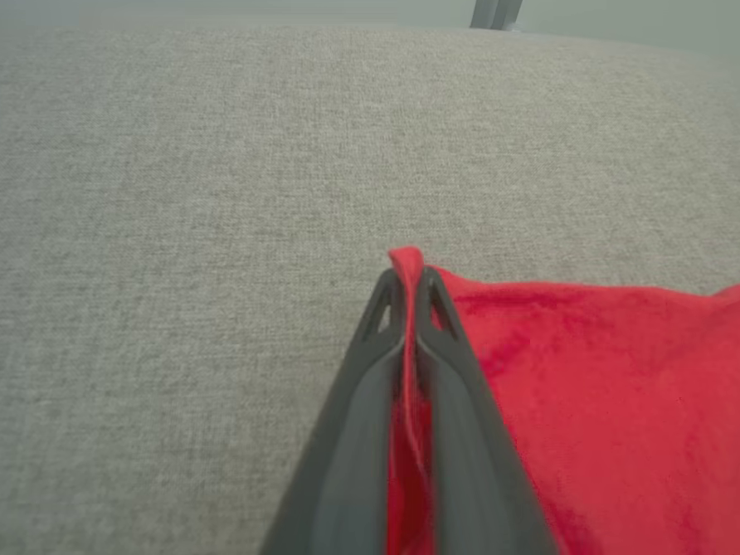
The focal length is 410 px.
Q1. The spot at pixel (546, 172) is how far from the camera?
A) 16.8 cm
B) 9.9 cm
A1. A

Q2. How far does the camera sit from the spot at pixel (181, 77)?
A) 4.1 cm
B) 9.0 cm
C) 19.8 cm
D) 1.9 cm
A2. C

Q3. What's the z-distance of the spot at pixel (39, 44) from the camera?
A) 38.4 cm
B) 21.6 cm
C) 12.1 cm
A3. B

Q4. which is nearer, the spot at pixel (278, 222) or the spot at pixel (143, 532)
A) the spot at pixel (278, 222)
B) the spot at pixel (143, 532)
A4. B

Q5. Can you tell how far the spot at pixel (303, 158) is from the camera?
A) 25.8 cm
B) 40.3 cm
C) 16.5 cm
D) 10.6 cm
A5. C

Q6. Is the spot at pixel (91, 504) in excess of 4 cm from the lens?
A) Yes
B) No
A6. A

